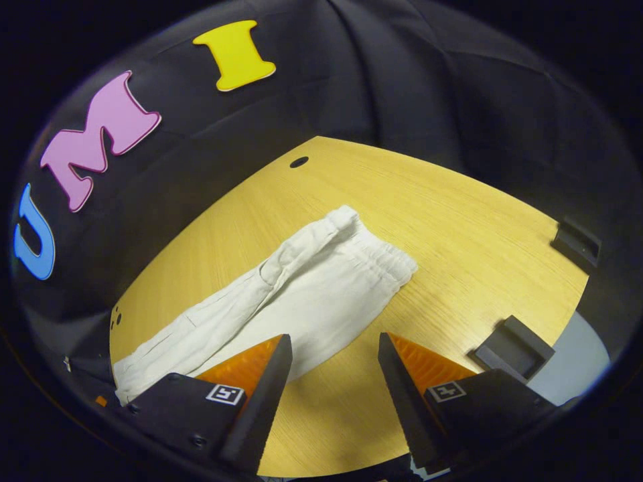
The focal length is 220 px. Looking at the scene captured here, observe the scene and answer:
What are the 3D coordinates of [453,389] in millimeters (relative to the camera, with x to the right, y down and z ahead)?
(52, 68, 53)

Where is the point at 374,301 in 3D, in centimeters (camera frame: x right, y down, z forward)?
(5.4, 7.1, 20.8)

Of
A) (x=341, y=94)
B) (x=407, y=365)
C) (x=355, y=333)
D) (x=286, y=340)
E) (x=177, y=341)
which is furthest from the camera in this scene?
(x=341, y=94)

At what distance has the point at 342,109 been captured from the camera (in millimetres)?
570

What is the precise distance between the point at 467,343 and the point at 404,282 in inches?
3.90

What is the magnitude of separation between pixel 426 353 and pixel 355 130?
0.771 m

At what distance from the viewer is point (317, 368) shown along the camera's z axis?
18.2 centimetres

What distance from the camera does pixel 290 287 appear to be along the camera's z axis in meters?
0.252

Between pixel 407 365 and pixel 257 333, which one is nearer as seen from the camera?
pixel 407 365

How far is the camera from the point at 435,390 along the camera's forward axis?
5.6 cm

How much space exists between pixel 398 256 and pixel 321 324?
0.117 m

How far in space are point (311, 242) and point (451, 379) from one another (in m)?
0.186

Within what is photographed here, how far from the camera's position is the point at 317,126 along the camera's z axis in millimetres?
573

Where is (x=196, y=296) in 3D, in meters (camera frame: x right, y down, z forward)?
(-0.247, 0.121, 0.358)

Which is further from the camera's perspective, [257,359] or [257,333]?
[257,333]

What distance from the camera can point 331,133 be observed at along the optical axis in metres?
0.626

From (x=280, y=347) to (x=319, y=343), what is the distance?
8.5cm

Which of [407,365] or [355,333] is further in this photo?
[355,333]

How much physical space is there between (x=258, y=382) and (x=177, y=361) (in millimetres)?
298

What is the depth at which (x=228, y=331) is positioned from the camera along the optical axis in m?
0.240

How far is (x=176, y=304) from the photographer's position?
368 mm

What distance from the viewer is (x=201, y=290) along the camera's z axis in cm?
36.3

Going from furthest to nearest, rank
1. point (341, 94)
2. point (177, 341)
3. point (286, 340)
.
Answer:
point (341, 94) > point (177, 341) > point (286, 340)
